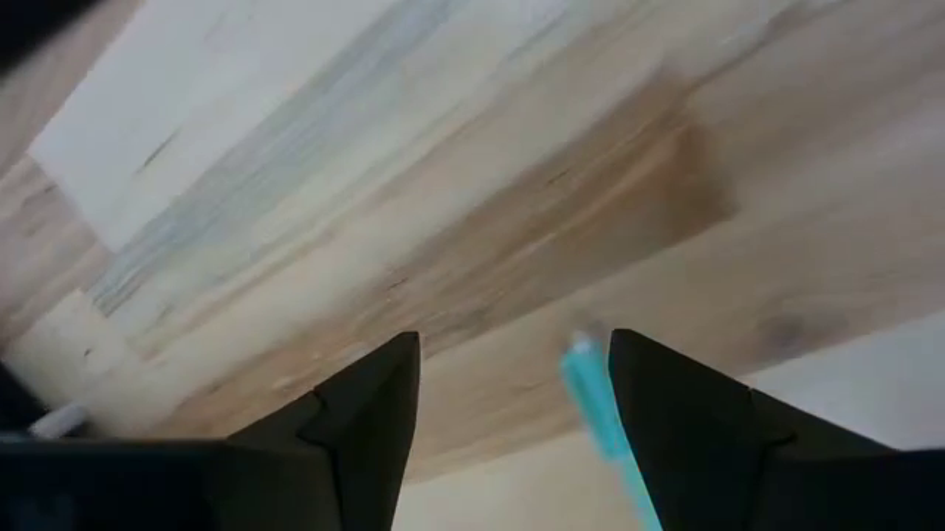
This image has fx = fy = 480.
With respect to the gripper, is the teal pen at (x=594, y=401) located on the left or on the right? Right
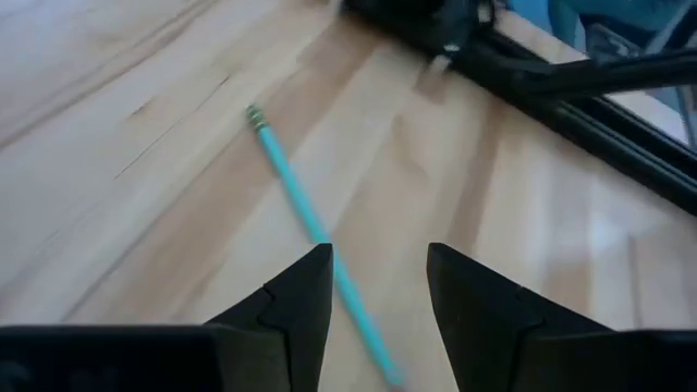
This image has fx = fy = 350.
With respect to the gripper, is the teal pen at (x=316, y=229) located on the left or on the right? Left
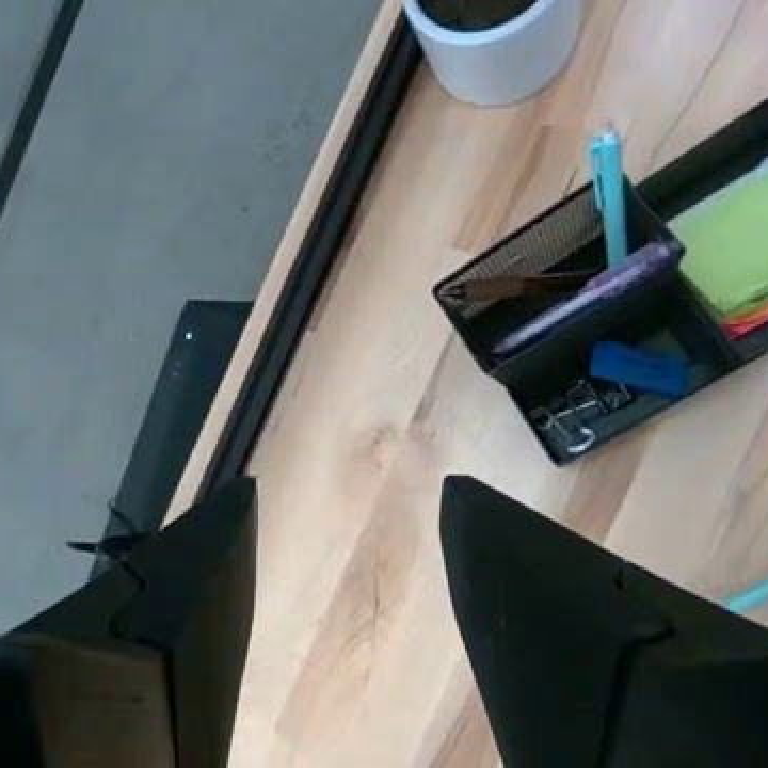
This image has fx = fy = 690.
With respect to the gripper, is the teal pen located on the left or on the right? Right
